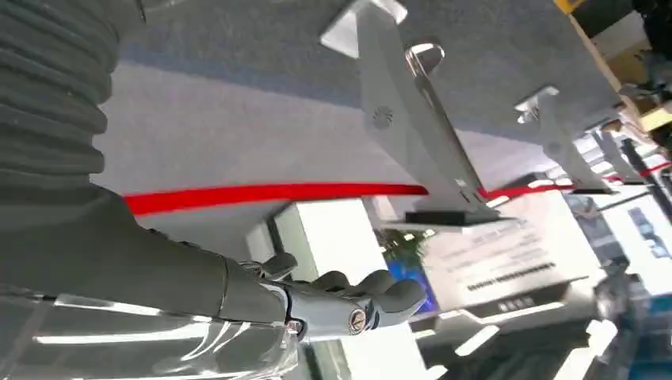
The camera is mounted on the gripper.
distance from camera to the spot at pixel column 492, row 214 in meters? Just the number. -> 1.187
